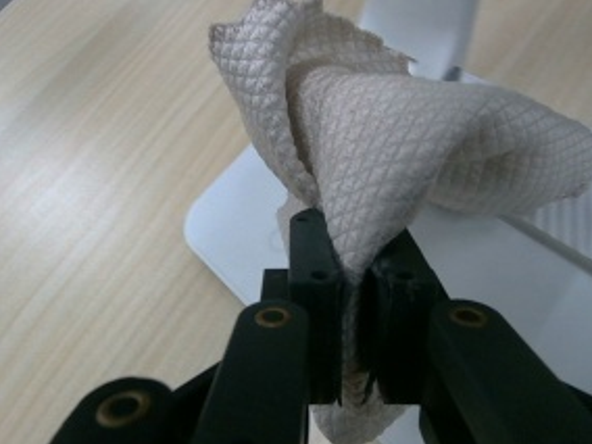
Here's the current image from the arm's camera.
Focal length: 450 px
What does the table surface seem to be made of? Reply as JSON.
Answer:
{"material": "wood or wood-look laminate"}
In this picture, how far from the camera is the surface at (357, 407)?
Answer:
I'd estimate 8.8 cm.
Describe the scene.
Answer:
A black gripper is holding a crumpled, textured beige cloth between its jaws. Behind it, a smooth white object rests on a light wood-look surface.
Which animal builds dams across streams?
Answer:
Beavers build dams across streams.
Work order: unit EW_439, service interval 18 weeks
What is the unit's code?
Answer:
EW_439
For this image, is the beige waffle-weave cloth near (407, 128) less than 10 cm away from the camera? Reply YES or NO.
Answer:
YES
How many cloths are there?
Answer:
There is one cloth.
